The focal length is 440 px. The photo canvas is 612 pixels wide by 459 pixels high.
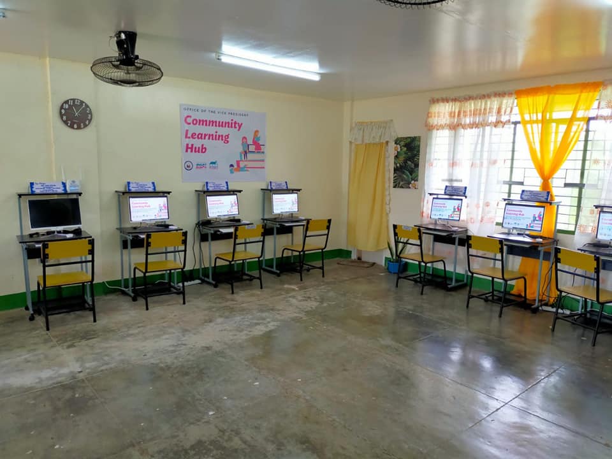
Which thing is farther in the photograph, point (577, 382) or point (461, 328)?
point (461, 328)

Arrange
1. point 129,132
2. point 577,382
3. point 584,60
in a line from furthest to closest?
point 129,132
point 584,60
point 577,382

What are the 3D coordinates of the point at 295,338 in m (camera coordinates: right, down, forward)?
(-0.10, 1.02, 4.09)

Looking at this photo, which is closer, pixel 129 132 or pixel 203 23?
pixel 203 23

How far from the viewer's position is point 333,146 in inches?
293

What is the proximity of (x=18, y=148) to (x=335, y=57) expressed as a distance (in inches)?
136

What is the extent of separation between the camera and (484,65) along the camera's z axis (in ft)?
15.4

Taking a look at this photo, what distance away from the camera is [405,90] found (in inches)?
247

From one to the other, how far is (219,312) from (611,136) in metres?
4.63

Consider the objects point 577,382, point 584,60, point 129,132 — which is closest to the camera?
point 577,382

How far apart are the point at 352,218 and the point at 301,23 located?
173 inches

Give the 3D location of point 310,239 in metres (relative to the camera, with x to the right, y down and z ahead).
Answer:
(0.08, 0.17, 7.36)

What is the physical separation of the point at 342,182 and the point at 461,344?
4181mm

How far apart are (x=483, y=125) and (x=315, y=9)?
3372 millimetres

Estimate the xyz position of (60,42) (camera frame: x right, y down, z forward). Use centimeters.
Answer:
(-230, -175, 409)

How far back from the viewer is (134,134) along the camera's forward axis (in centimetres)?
538

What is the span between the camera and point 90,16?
3.38m

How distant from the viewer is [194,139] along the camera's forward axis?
5.88m

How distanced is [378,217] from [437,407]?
14.4 ft

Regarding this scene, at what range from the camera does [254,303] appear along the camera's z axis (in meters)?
5.16

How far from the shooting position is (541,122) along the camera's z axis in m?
5.13

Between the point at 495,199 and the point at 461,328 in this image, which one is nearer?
the point at 461,328

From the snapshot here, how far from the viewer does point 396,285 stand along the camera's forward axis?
236 inches
